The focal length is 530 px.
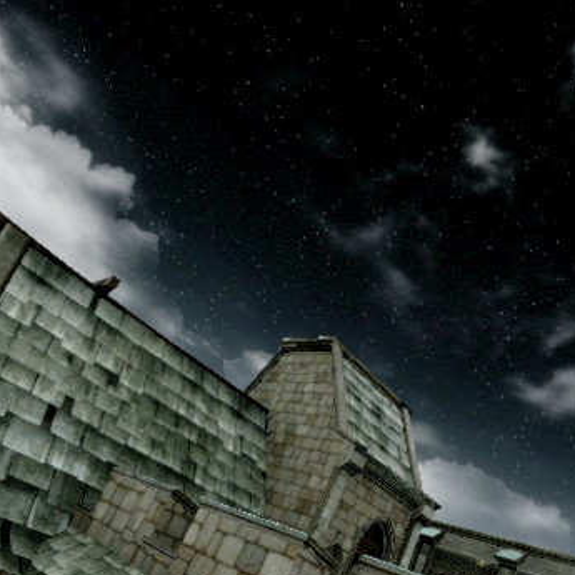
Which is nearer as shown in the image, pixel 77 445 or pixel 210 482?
pixel 77 445

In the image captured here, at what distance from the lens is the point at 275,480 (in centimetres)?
1441

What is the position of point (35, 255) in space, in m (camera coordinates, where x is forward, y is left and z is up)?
(12.92, 5.73, 0.52)

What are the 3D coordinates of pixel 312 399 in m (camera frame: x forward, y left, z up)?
(15.66, -0.77, -3.51)

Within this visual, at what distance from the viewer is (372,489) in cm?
1398

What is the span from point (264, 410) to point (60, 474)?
7.41 meters

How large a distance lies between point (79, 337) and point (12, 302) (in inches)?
60.4

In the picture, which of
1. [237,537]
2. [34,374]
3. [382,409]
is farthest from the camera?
[382,409]

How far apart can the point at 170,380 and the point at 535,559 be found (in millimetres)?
12825

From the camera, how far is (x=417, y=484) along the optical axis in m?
15.9

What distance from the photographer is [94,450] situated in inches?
433

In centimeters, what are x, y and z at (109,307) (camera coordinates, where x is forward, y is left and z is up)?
(1381, 445, -70)

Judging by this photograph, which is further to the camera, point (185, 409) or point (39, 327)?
point (185, 409)

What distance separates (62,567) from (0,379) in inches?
159

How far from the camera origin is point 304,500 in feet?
43.3

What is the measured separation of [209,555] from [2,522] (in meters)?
4.43

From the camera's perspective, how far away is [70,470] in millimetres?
10316

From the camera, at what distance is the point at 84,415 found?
11.3m

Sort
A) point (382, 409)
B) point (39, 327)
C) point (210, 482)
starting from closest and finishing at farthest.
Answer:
point (39, 327) < point (210, 482) < point (382, 409)

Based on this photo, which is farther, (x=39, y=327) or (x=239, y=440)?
(x=239, y=440)

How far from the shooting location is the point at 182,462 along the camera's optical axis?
12.7 meters

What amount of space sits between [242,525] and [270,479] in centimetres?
842

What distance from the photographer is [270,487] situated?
14368 mm
